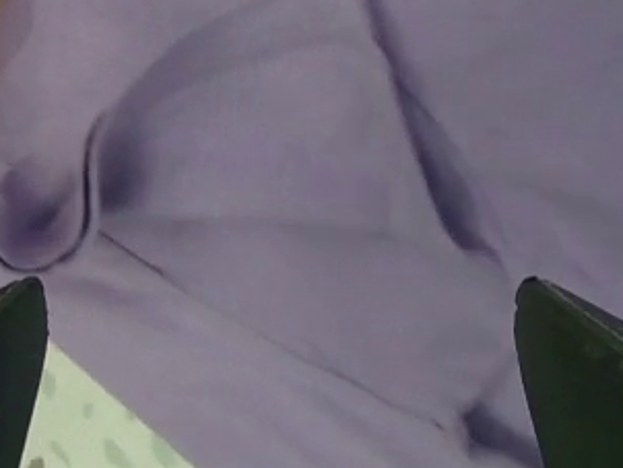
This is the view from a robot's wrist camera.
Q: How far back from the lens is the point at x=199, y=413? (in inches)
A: 12.4
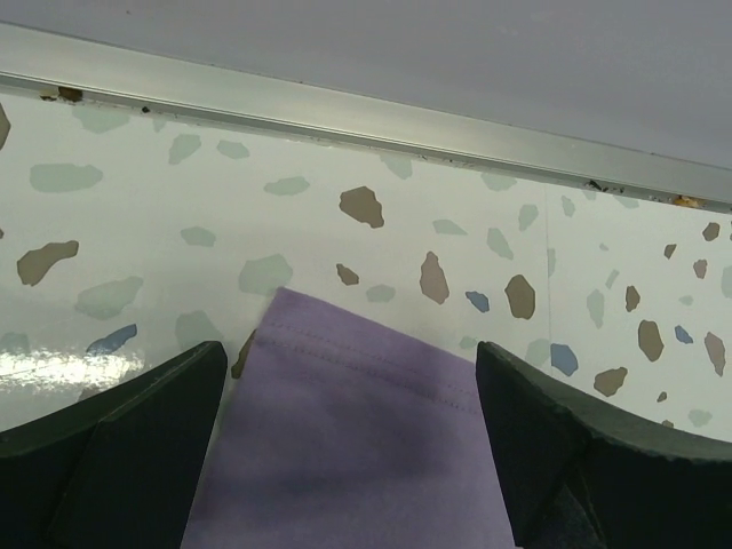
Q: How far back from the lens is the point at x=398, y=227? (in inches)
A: 7.1
